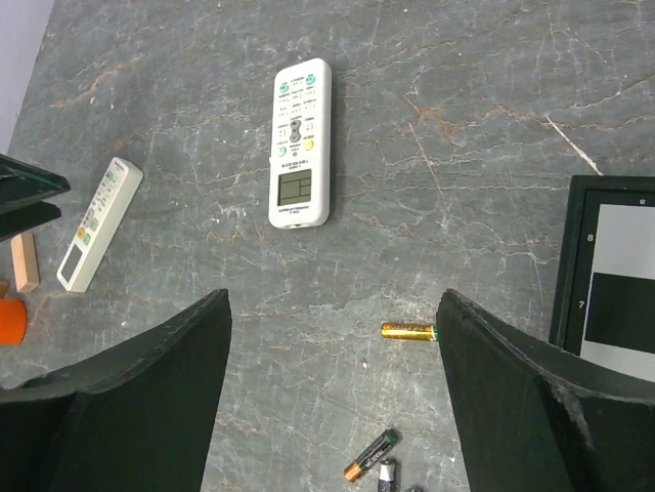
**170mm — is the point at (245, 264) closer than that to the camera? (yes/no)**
no

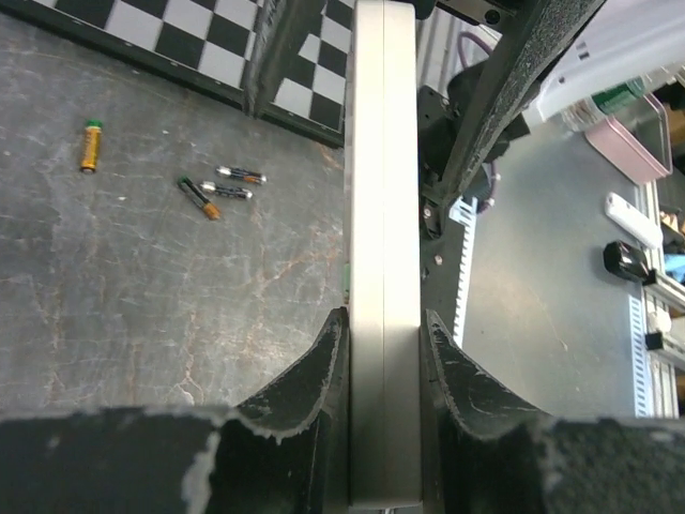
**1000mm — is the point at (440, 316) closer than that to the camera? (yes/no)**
yes

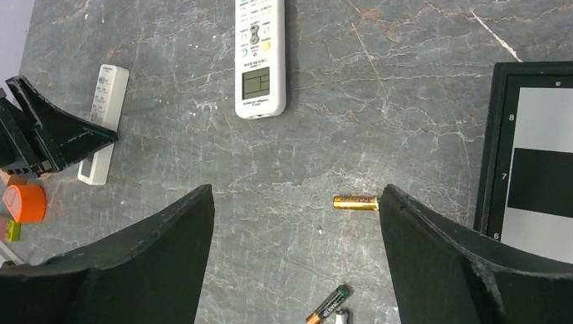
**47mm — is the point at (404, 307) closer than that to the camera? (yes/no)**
no

